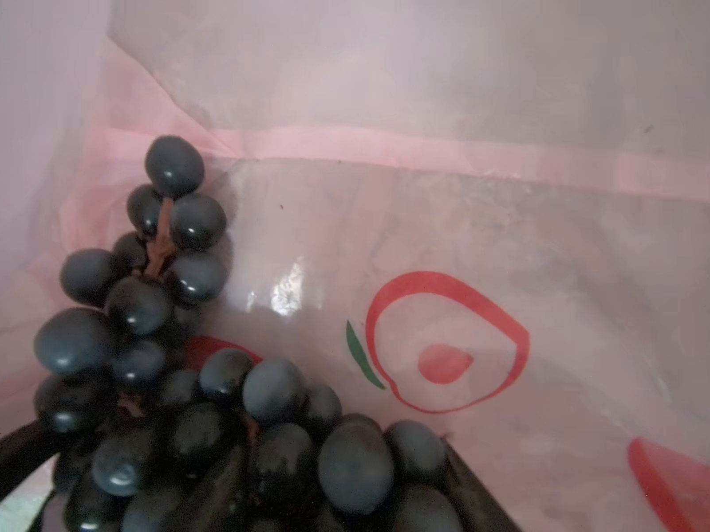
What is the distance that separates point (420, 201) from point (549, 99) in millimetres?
45

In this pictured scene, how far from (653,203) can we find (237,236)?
0.136 meters

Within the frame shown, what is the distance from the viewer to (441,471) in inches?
2.89

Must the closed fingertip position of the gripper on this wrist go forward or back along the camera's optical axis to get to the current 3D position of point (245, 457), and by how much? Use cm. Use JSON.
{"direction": "back", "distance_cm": 2.0}

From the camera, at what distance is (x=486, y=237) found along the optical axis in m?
0.102

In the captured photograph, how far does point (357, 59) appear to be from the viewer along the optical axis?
10.6 centimetres

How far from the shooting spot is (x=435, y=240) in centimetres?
10.5

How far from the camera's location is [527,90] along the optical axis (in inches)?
3.84

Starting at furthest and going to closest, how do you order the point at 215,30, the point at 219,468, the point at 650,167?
the point at 215,30 → the point at 650,167 → the point at 219,468

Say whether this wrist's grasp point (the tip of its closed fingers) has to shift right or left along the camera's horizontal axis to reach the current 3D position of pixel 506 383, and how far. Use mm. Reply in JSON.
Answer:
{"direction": "right", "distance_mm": 59}

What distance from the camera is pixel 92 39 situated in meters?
0.128

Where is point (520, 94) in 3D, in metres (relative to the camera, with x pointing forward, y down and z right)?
(0.098, -0.049, 0.050)

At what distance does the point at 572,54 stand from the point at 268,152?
99mm

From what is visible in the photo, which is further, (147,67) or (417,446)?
(147,67)

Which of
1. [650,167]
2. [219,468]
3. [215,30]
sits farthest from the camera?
[215,30]

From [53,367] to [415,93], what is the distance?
0.134 m

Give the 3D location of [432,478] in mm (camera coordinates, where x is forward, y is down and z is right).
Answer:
(72, 49, 19)

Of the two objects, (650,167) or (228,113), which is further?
(228,113)

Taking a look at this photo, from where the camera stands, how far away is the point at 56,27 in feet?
0.433

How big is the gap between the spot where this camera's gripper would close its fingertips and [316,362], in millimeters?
34

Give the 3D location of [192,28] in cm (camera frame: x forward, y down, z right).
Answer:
(11.8, -8.7, -6.4)

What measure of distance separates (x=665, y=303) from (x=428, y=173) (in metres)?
0.078

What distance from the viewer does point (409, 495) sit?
64mm

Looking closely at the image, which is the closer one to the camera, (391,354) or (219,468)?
(219,468)

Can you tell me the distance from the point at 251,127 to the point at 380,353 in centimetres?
9.4

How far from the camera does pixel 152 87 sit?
0.123 meters

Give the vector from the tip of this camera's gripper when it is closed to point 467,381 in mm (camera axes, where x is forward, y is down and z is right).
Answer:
(16, -18, 47)
